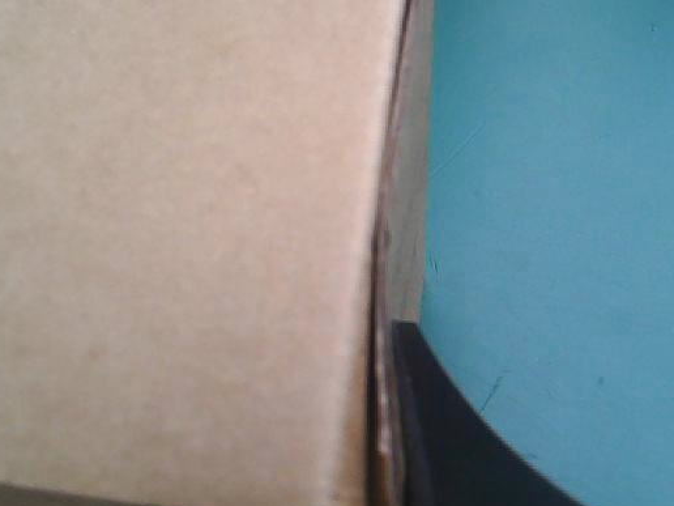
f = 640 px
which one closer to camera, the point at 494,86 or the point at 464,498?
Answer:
It's the point at 464,498.
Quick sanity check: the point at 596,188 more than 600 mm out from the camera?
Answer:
no
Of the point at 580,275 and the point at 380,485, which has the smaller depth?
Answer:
Going with the point at 380,485.
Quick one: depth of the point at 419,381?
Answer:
The camera is 96 mm from the point at 419,381.
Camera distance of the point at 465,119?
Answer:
280 mm from the camera.
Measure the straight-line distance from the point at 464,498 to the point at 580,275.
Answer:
195 mm
